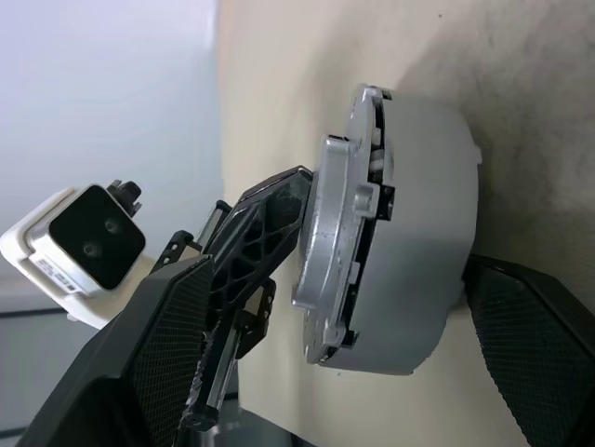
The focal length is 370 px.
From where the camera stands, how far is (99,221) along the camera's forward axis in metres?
0.164

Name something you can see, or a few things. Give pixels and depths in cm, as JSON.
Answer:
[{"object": "housing", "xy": [417, 234], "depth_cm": 8.0}]

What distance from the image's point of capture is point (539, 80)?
0.285 ft

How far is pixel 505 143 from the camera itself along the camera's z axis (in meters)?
0.097

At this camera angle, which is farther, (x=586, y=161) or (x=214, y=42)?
(x=214, y=42)

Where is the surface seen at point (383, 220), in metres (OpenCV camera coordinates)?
(0.019, -0.001, 0.078)

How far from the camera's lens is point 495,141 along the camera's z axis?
9.9 centimetres

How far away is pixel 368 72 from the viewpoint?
0.167 meters

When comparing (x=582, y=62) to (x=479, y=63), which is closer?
(x=582, y=62)

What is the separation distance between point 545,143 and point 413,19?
0.242ft

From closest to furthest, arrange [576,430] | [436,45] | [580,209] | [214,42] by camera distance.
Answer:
1. [576,430]
2. [580,209]
3. [436,45]
4. [214,42]

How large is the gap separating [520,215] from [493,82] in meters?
0.037

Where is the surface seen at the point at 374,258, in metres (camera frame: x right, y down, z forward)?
(0.018, 0.007, 0.081)

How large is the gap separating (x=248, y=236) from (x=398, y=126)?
6.9 cm

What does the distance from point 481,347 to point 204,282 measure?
6.9 centimetres

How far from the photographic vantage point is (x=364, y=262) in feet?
0.273

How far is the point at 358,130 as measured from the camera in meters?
0.093

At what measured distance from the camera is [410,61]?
13.5 cm
